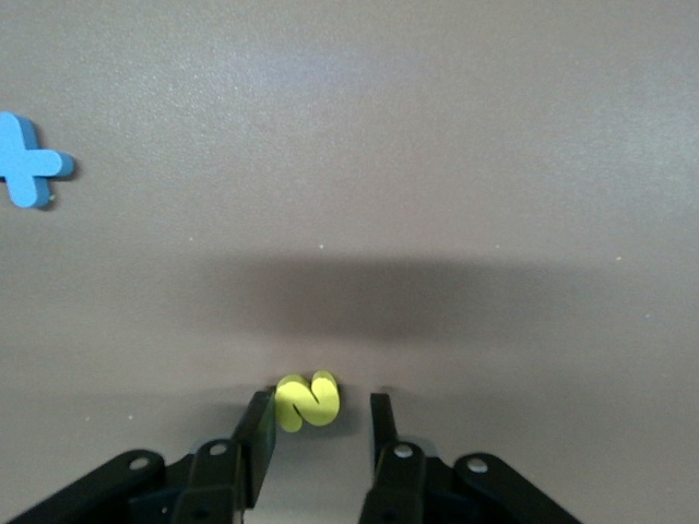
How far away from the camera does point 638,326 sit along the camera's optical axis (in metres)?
0.173

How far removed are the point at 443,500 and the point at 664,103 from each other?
16.4 centimetres

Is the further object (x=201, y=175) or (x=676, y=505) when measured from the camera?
(x=676, y=505)

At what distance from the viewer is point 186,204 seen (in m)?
0.152

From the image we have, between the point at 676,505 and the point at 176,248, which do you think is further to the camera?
the point at 676,505

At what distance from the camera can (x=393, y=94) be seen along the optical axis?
0.498ft

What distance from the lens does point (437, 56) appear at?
151 mm

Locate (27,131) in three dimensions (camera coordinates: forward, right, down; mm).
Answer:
(139, -108, -44)

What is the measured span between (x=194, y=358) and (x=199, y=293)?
0.026 m

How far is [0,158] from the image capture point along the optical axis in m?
0.137

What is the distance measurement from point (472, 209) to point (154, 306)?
0.124 m

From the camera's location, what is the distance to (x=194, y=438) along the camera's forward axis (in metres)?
0.165

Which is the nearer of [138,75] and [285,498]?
[138,75]

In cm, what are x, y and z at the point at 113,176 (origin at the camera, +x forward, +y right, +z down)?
(14.8, -8.4, -3.1)

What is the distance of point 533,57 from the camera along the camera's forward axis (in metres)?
0.154

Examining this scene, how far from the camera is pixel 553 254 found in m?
0.165

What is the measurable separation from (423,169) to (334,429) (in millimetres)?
108

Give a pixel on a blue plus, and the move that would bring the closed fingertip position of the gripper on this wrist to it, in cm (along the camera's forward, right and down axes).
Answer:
(26, 162), offset (-2.6, -9.6, -9.3)
